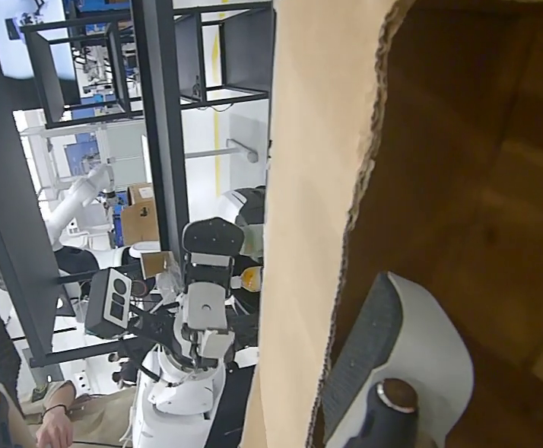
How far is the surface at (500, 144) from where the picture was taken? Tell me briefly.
Approximately 0.255 m.

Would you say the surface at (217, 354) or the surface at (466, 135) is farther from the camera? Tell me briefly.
The surface at (217, 354) lies farther out.

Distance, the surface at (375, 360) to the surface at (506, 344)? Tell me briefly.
Looks like 0.229 m.

